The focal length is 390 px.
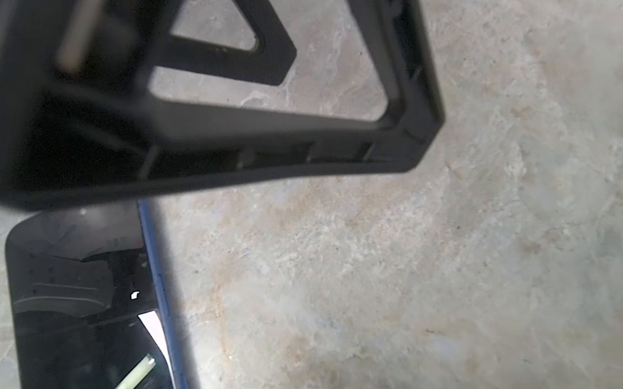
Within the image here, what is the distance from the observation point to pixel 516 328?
148 millimetres

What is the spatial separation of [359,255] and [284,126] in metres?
0.110

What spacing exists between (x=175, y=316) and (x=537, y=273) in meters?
0.154

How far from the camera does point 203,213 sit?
0.182 metres

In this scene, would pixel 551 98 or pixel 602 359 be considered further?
pixel 551 98

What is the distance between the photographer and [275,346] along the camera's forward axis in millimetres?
159

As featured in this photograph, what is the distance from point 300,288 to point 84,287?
0.101 m

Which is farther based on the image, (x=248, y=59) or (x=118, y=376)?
(x=118, y=376)

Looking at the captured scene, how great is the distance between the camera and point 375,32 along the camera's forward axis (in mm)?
68

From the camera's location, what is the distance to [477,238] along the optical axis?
16.0 centimetres

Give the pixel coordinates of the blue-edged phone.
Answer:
(102,373)

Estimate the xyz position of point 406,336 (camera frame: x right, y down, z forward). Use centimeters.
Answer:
(3.8, 5.4, 15.3)

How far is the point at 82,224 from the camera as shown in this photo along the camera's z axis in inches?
7.27

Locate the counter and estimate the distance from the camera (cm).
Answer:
(381, 324), 15.5 cm

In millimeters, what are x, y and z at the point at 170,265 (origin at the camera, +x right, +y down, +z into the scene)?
(-66, 31, 177)

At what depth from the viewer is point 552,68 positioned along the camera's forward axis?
0.177 meters

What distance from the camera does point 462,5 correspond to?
0.193m

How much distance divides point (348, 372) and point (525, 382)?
67 mm
